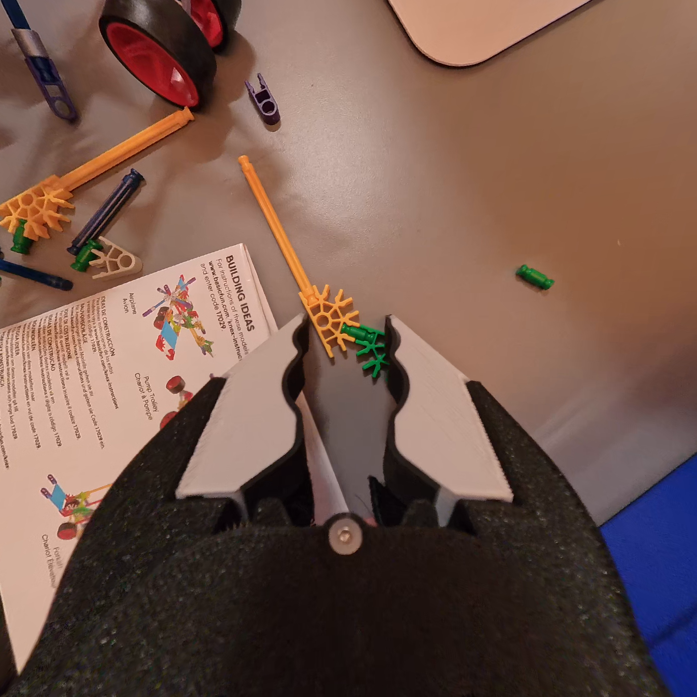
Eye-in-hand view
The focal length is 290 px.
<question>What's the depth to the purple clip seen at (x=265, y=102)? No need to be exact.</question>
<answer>15cm</answer>
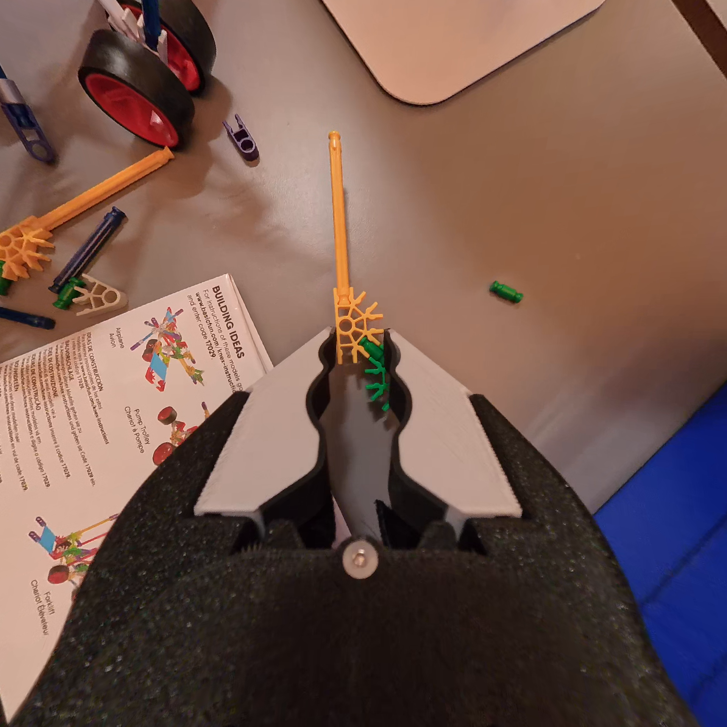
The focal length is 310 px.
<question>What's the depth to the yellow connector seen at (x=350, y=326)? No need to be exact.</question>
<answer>16cm</answer>
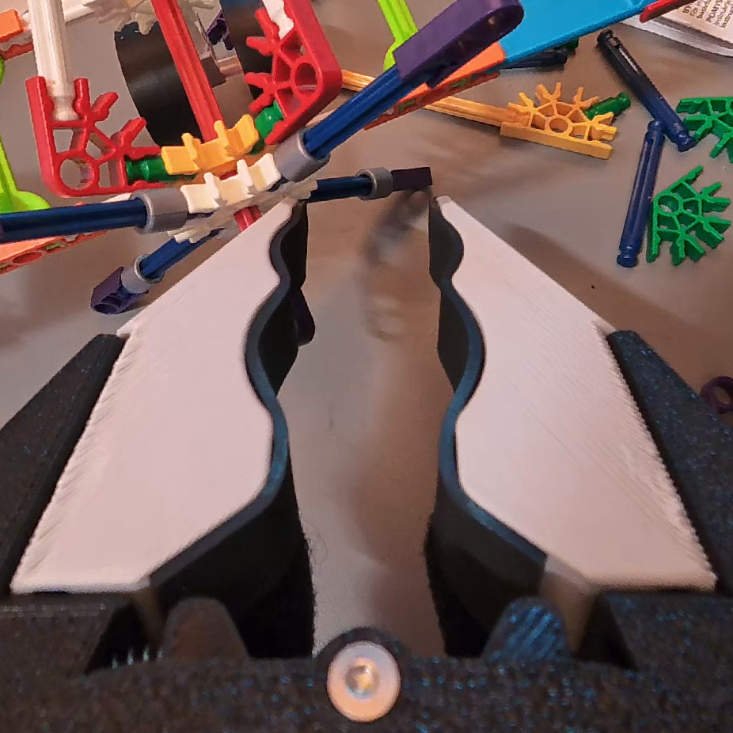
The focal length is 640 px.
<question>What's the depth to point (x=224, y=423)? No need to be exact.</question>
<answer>8cm</answer>
